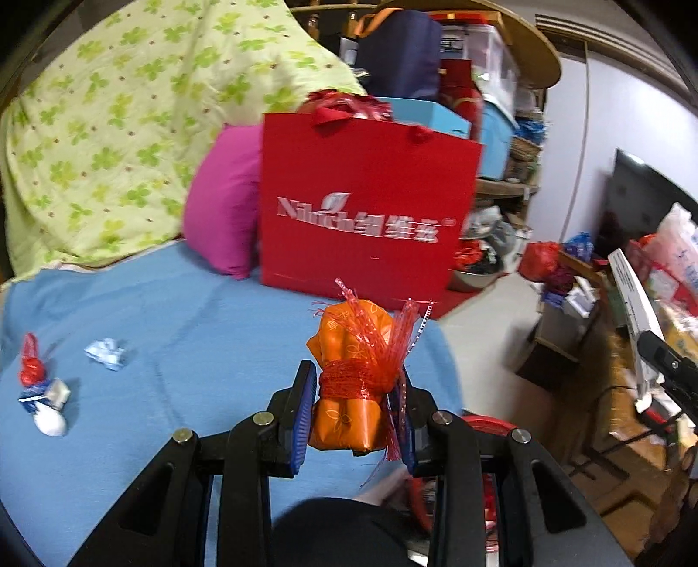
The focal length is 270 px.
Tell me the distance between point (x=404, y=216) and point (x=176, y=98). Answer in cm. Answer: 98.7 cm
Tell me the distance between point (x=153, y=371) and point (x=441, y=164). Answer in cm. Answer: 49.9 cm
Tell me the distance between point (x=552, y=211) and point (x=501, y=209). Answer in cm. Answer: 58.4 cm
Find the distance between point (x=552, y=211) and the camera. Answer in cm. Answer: 167.6 cm
